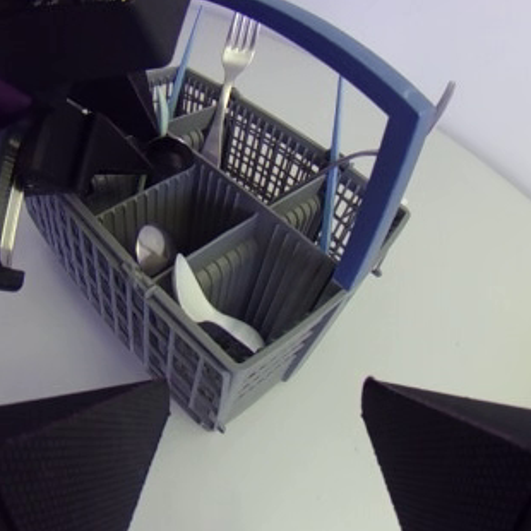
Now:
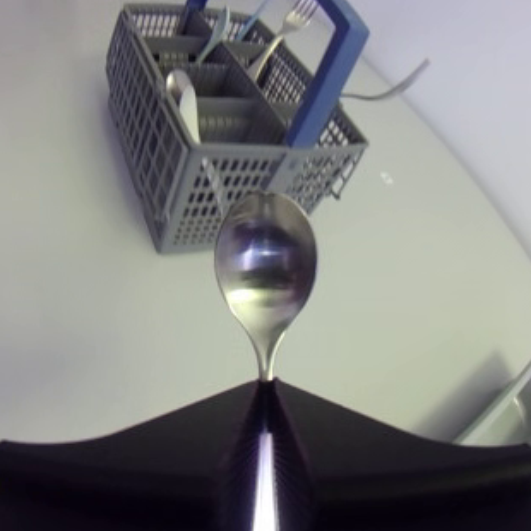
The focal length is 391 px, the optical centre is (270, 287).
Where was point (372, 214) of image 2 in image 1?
[407, 256]
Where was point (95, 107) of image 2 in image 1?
[48, 253]
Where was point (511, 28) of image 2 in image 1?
out of view
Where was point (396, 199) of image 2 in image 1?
[419, 221]
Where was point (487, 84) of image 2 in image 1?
[454, 45]
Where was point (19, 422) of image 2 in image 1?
out of view
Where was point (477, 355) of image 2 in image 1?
out of view
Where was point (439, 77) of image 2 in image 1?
[399, 51]
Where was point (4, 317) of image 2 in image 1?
out of view
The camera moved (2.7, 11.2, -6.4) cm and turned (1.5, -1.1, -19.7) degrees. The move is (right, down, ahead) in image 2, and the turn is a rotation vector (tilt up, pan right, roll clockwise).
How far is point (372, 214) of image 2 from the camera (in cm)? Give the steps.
In image 1: (407, 256)
Lens distortion: too large to triangulate
Depth by eye ≈ 43.6 cm
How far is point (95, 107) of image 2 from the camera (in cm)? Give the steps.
In image 1: (48, 253)
Lens distortion: too large to triangulate
Depth by eye ≈ 35.4 cm
